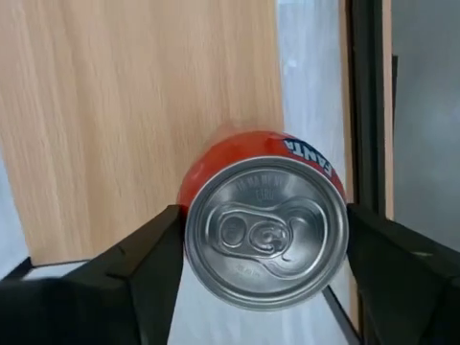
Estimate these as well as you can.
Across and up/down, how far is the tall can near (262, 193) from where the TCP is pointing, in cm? left 0.2 centimetres, up 1.5 centimetres
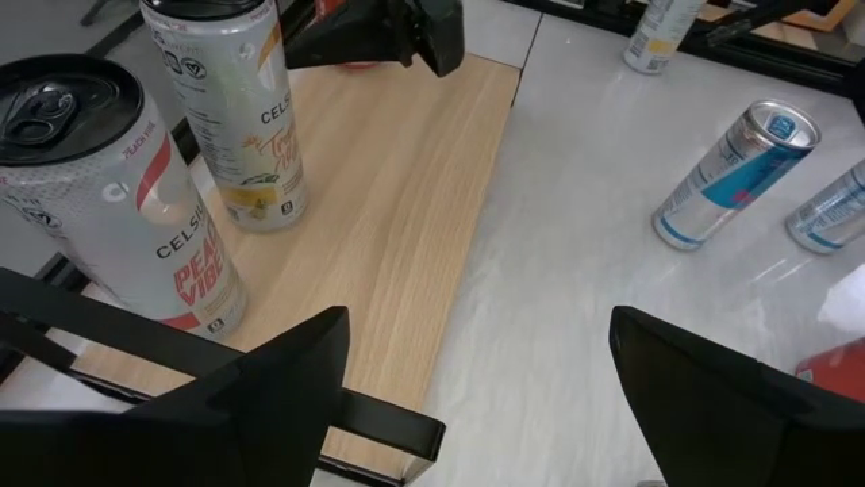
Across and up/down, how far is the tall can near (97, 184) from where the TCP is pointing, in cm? left 12.2 centimetres, up 2.6 centimetres
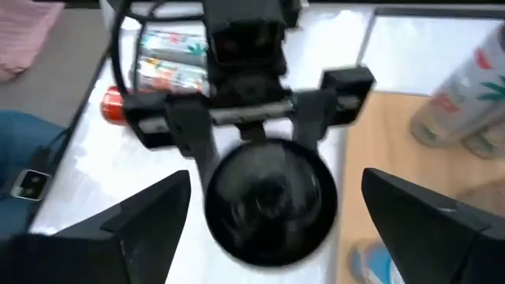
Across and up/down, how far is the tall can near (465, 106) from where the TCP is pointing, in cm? right 18.6 centimetres, up 0.5 centimetres
